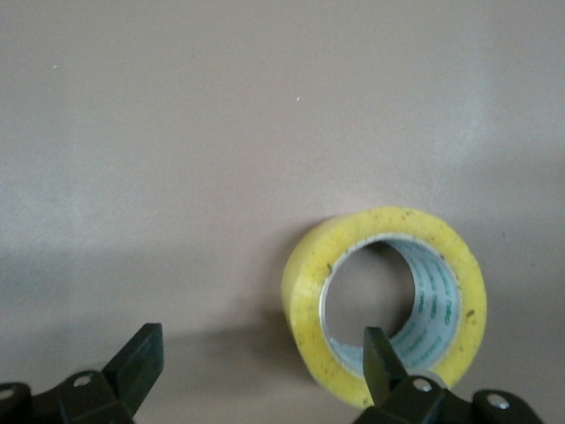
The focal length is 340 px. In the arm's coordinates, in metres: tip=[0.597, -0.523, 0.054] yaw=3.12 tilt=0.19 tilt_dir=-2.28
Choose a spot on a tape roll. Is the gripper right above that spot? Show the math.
Tape roll: at (438, 340)
Where the gripper would land: (258, 317)
Gap right in the picture ≈ 0.101 m
Gap up in the picture ≈ -0.010 m
Picture right, in the arm's axes = (cos(yaw), sin(yaw)) = (cos(3.12), sin(3.12)) = (-1.000, 0.022)
Picture up, in the arm's axes = (-sin(yaw), cos(yaw)) = (-0.022, -1.000)
Move = gap right × picture right + gap up × picture up = 0.101 × (-1.000, 0.022) + (-0.010) × (-0.022, -1.000) = (-0.101, 0.012) m
Goal = tip + move = (0.597, -0.523) + (-0.101, 0.012) = (0.496, -0.511) m
Distance to move = √((-0.101)² + 0.012²) = 0.102 m
Lined up (within 0.02 m)? 0.102 ≥ 0.02, so no
